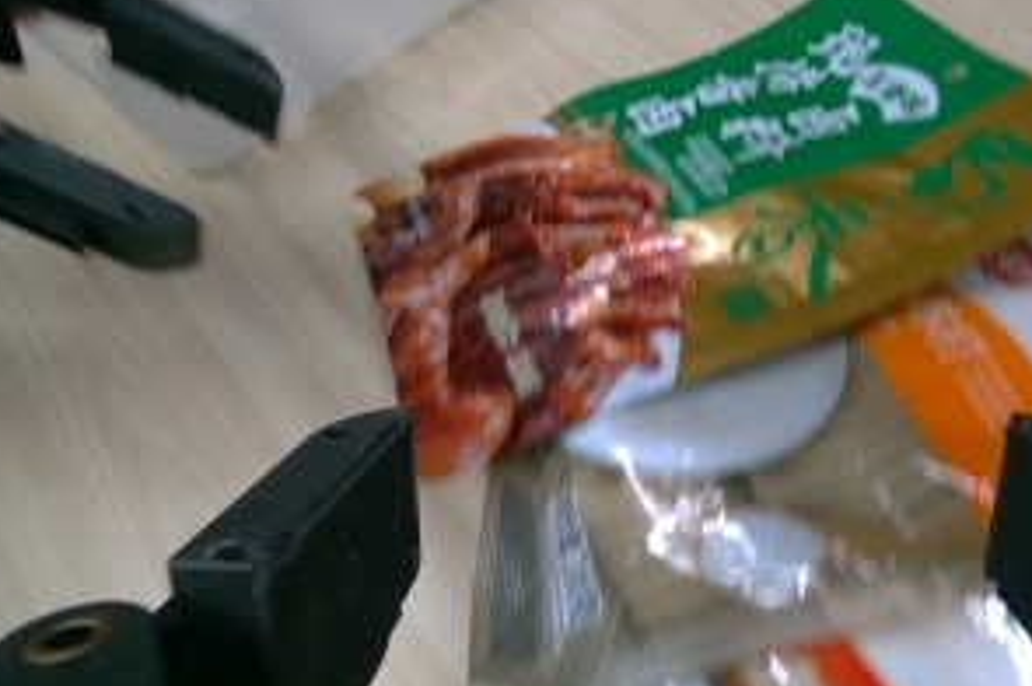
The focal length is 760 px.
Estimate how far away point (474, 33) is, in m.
0.334
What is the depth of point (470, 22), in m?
0.338
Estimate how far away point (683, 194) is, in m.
0.244
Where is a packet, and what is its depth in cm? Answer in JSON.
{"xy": [610, 253], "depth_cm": 23.2}
